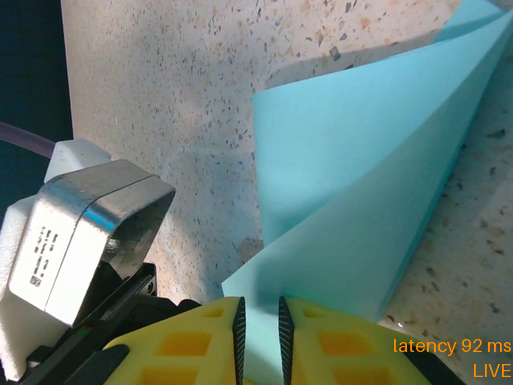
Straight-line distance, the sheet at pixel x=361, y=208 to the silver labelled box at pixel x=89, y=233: 7.3 centimeters.
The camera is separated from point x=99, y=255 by 8.2 centimeters.
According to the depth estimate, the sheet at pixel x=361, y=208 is 8.8 centimeters from the camera.
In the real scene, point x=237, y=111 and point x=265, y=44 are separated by 3.2 centimeters, point to point.
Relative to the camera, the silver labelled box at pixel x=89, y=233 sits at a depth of 8.1 centimeters.
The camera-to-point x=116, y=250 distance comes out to 10.7 centimeters.
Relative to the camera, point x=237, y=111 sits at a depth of 14.2 centimeters.
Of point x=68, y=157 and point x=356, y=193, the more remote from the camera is point x=68, y=157.
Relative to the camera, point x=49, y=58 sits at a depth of 58.8 centimeters.
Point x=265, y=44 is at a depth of 12.2 centimeters.
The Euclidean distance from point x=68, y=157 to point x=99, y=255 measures 5.4 centimeters.
